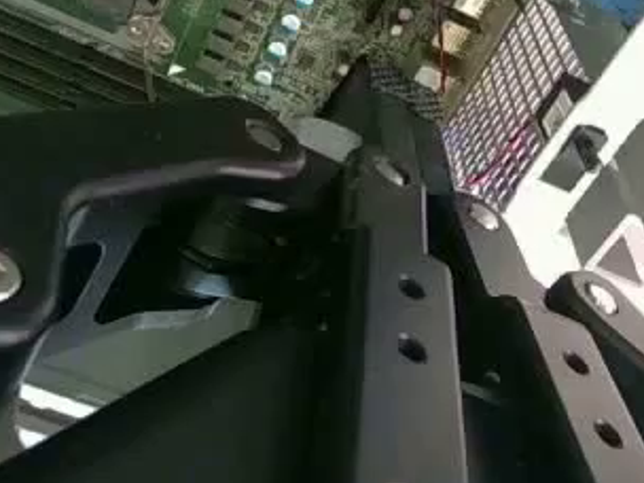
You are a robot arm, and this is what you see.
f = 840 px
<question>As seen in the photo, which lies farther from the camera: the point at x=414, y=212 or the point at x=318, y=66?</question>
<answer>the point at x=318, y=66</answer>
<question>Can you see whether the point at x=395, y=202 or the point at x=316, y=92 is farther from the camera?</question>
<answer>the point at x=316, y=92</answer>
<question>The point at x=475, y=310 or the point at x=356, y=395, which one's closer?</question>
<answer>the point at x=356, y=395</answer>
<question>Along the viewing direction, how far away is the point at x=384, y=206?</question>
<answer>11.7 centimeters</answer>
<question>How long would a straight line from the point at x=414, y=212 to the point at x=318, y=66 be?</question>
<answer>25.5 centimeters</answer>
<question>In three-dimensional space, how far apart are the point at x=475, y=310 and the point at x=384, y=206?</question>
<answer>1.9 centimeters</answer>
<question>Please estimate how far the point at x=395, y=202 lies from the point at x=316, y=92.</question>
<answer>25.9 centimeters</answer>
